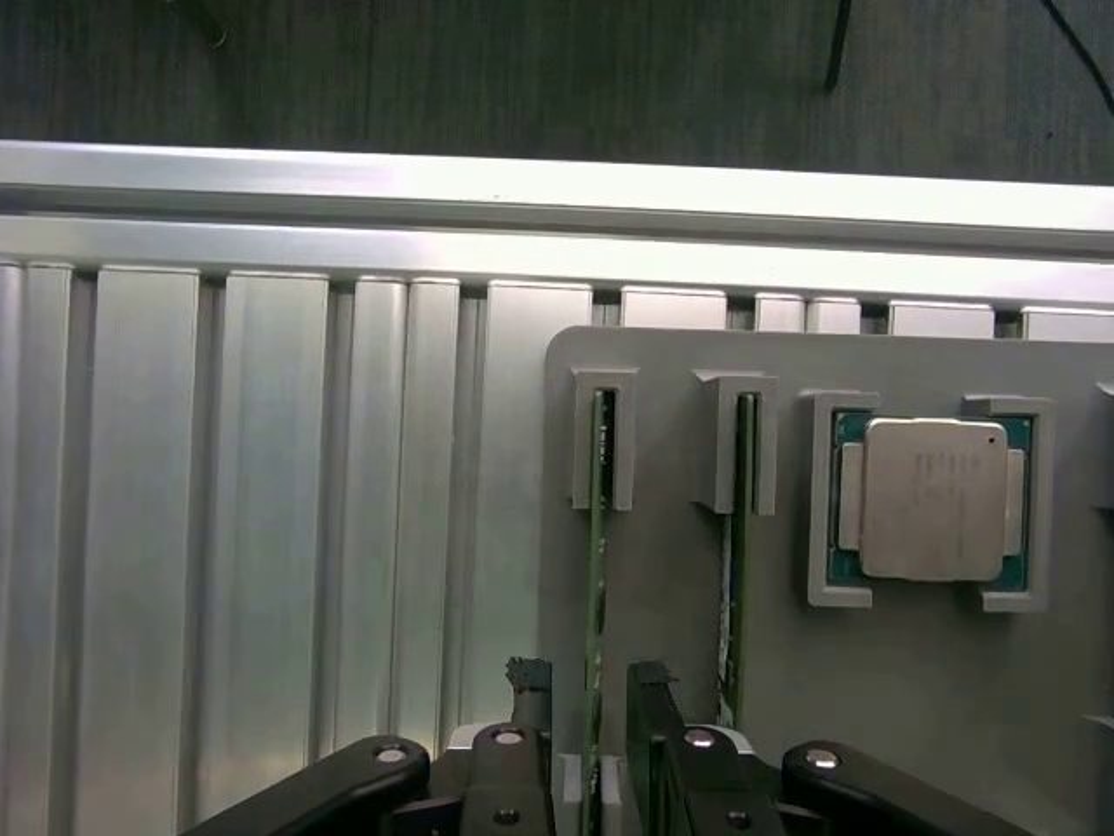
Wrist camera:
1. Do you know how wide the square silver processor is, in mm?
40 millimetres
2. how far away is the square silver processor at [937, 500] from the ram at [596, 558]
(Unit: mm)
92 millimetres
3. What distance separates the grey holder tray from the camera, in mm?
195 millimetres
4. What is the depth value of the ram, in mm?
175 millimetres
